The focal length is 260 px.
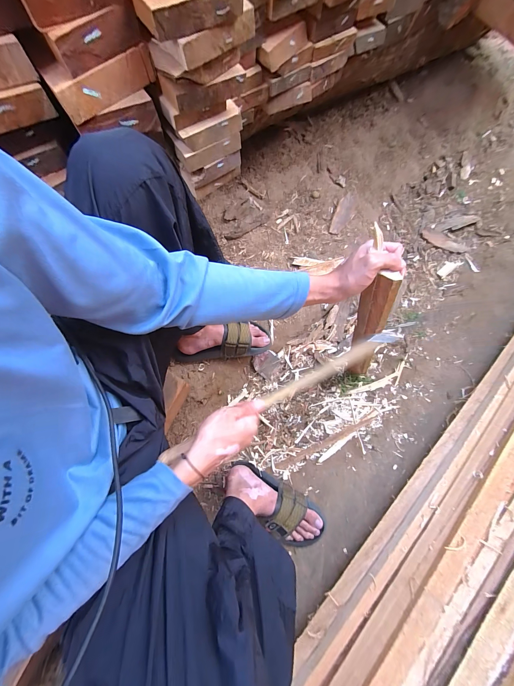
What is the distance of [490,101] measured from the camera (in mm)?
981

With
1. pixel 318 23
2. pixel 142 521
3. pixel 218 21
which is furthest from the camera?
pixel 318 23

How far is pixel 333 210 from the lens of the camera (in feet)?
2.832

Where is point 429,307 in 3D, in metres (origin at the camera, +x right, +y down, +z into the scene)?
(0.572, -0.119, 0.868)

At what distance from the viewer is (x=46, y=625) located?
0.267m

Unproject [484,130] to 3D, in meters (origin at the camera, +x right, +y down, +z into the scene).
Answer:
(0.868, -0.808, 0.996)

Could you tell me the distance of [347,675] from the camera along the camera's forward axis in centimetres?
40.7

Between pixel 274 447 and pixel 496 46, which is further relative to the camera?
pixel 496 46

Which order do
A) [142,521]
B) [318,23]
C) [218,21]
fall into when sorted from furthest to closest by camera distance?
[318,23]
[218,21]
[142,521]

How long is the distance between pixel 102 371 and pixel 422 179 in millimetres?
1215

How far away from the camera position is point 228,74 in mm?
419

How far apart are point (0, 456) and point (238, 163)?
609 millimetres

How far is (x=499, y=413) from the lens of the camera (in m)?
0.546

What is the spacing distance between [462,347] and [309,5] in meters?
0.875

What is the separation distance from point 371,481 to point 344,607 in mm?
251

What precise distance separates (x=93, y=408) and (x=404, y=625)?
1.832 feet

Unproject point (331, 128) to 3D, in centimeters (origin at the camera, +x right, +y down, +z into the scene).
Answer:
(25.7, -74.4, 90.5)

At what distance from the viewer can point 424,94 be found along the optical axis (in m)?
0.960

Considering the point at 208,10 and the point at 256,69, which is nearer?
the point at 208,10

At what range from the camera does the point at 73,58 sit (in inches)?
13.64

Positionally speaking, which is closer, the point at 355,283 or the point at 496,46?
the point at 355,283

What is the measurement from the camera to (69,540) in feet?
0.923

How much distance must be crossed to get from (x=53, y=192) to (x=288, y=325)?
1.999 ft
